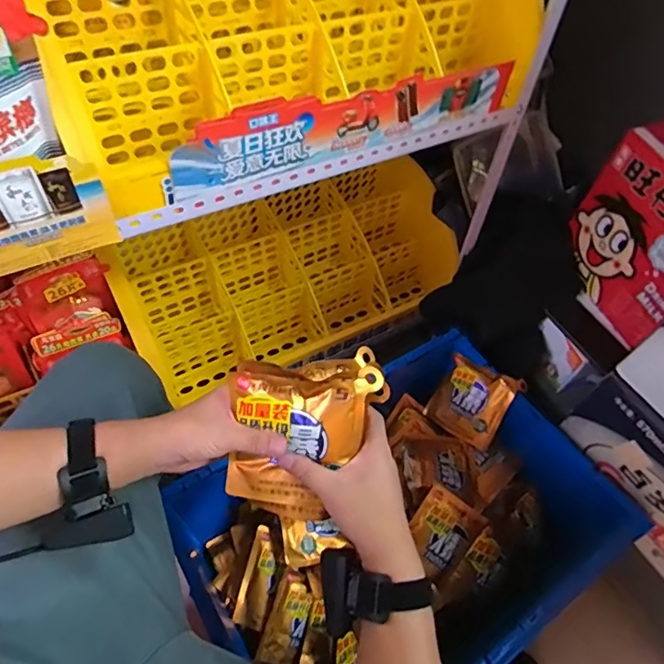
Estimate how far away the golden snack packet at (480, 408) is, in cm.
86.2
